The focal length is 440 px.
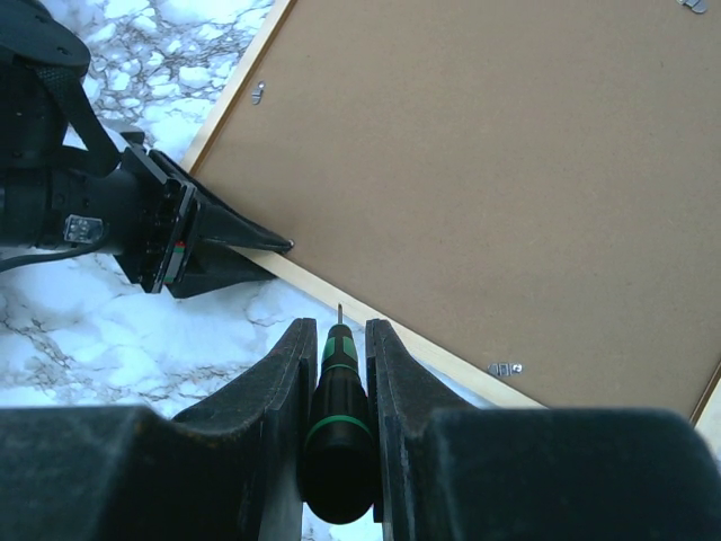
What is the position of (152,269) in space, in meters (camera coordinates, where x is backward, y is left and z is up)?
(-0.287, 0.138, 0.002)

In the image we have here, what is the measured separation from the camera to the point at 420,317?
12.27 inches

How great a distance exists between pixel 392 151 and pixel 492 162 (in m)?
0.08

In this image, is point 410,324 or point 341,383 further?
point 410,324

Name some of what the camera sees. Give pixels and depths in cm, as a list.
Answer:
- green-and-black screwdriver [336, 433]: 4.1 cm

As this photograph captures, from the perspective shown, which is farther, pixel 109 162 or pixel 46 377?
pixel 46 377

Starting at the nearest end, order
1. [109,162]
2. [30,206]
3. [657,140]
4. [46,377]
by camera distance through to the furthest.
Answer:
1. [30,206]
2. [109,162]
3. [657,140]
4. [46,377]

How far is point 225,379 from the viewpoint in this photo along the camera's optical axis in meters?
0.36

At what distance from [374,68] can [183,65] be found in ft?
0.67

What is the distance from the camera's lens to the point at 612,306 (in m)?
0.28

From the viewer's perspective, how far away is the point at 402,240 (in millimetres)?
326

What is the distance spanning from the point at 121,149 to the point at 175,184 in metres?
0.10

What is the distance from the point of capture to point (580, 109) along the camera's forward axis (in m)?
0.31

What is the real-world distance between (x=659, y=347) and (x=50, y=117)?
359 millimetres

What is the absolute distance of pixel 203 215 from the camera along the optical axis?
0.928 ft

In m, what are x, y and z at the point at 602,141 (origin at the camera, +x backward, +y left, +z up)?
(-0.301, -0.164, 0.090)

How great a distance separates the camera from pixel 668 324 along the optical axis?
10.61 inches

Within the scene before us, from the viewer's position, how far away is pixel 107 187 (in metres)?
0.26
